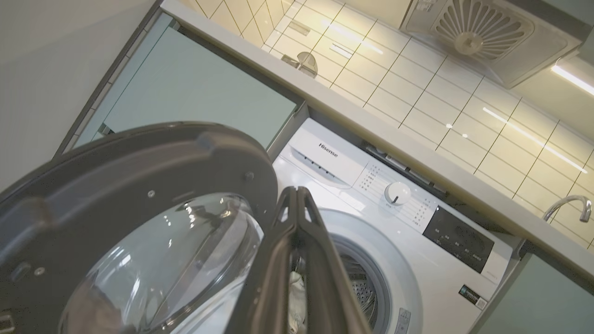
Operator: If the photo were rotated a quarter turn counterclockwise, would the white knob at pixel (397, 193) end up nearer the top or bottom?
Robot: Top.
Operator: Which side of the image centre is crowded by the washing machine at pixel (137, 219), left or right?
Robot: Left.
